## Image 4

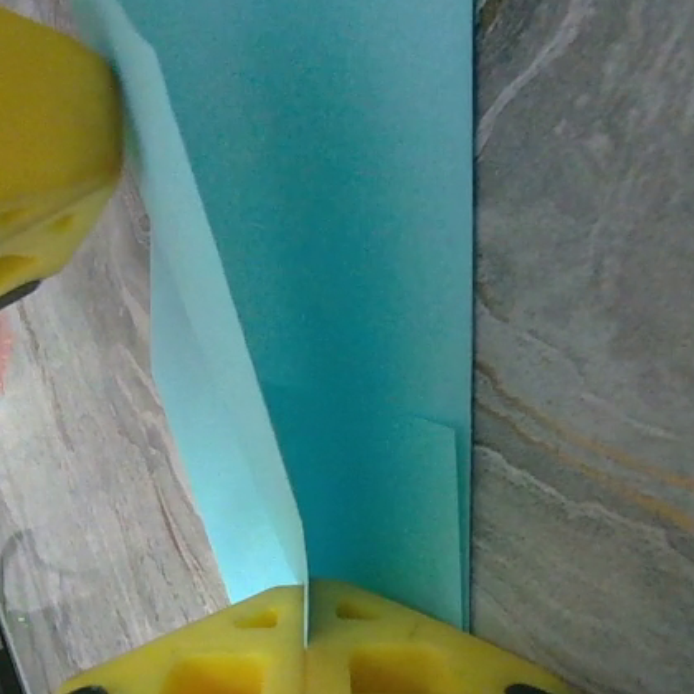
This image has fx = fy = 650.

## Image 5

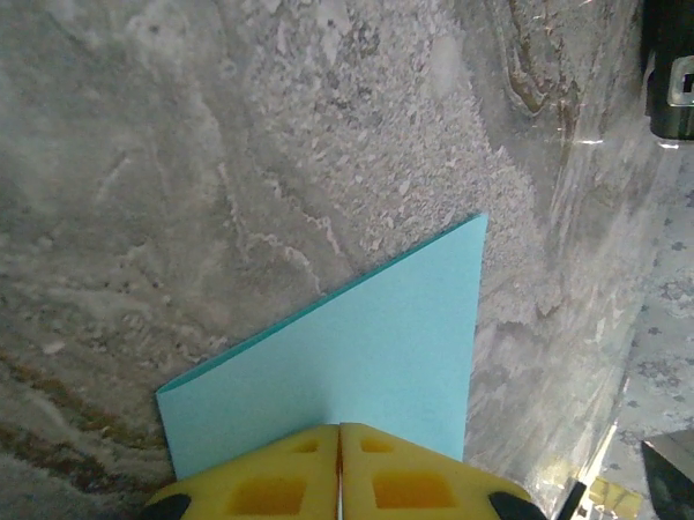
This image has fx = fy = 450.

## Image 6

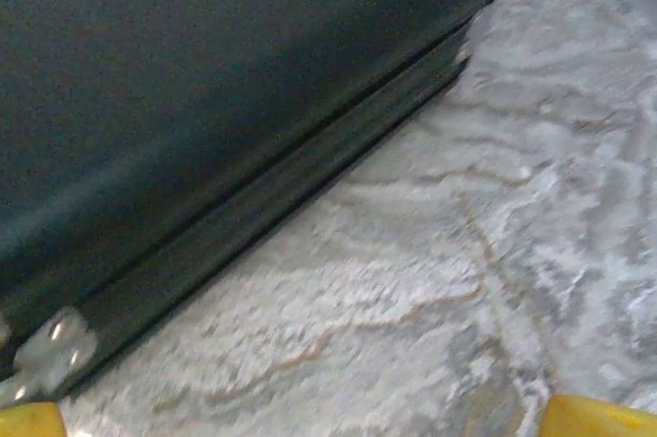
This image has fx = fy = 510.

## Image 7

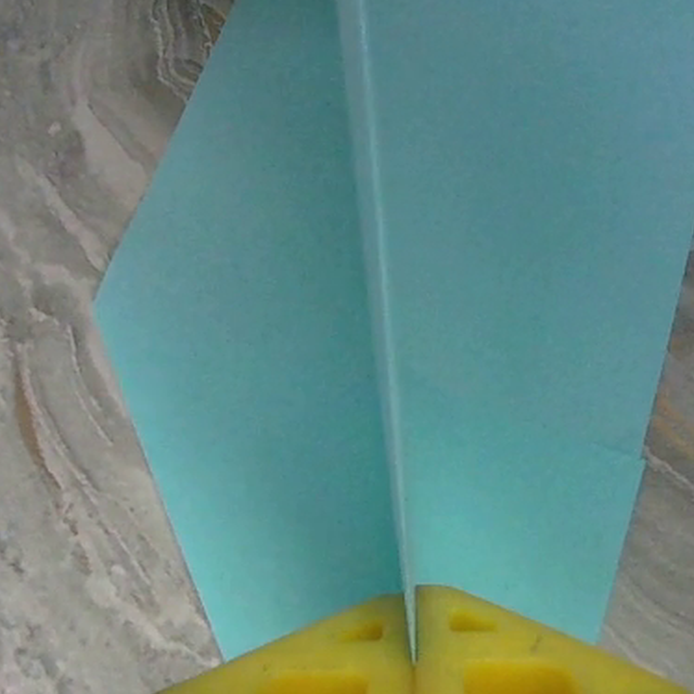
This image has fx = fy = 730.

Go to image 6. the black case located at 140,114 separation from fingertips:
7.1 centimetres.
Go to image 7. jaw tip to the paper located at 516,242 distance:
6.5 centimetres.
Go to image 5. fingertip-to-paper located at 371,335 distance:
2.4 centimetres.
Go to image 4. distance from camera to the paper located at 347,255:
8.7 centimetres.
